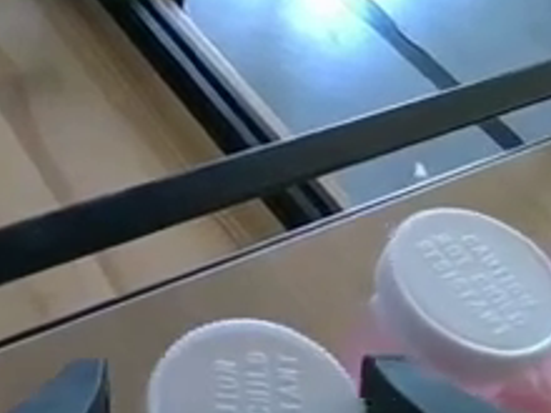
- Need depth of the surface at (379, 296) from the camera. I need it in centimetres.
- The surface at (379, 296) sits about 11.9 cm away.
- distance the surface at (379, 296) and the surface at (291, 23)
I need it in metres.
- roughly 2.065 m
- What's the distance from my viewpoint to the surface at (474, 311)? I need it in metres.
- Approximately 0.115 m.
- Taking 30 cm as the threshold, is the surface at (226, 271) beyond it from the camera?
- No
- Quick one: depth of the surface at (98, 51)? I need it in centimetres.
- 46.4 cm or so.
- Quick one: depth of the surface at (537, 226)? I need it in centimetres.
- 22.6 cm from the camera.
